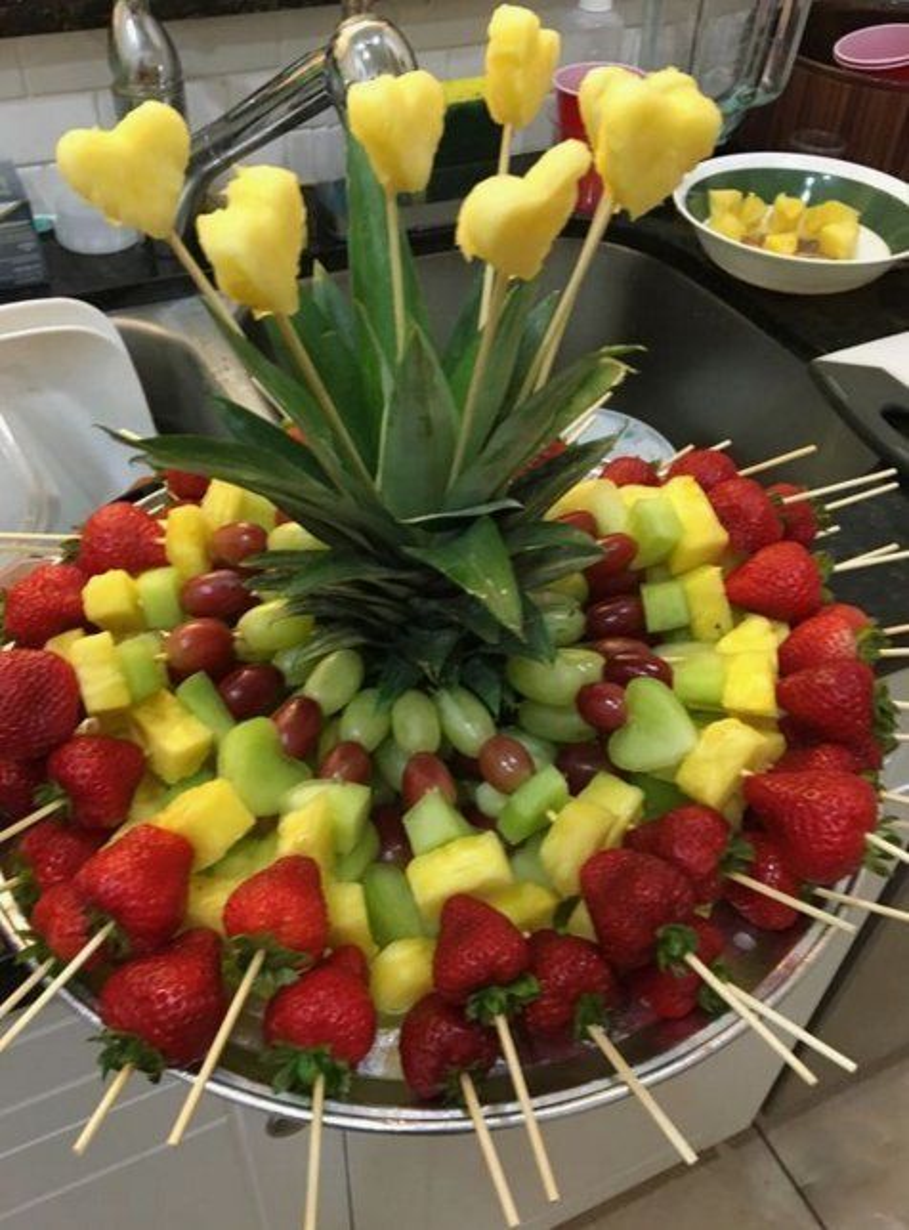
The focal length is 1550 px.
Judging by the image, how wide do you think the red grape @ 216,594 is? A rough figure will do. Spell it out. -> two centimetres
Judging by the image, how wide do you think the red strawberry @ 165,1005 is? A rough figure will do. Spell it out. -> four centimetres
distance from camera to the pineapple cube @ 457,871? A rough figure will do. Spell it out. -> fifty-seven centimetres
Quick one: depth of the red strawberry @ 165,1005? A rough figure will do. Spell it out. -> fifty-four centimetres
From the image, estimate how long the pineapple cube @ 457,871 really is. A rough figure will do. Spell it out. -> four centimetres
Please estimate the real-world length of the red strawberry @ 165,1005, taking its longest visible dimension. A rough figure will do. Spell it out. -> six centimetres
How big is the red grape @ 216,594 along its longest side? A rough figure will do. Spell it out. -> three centimetres
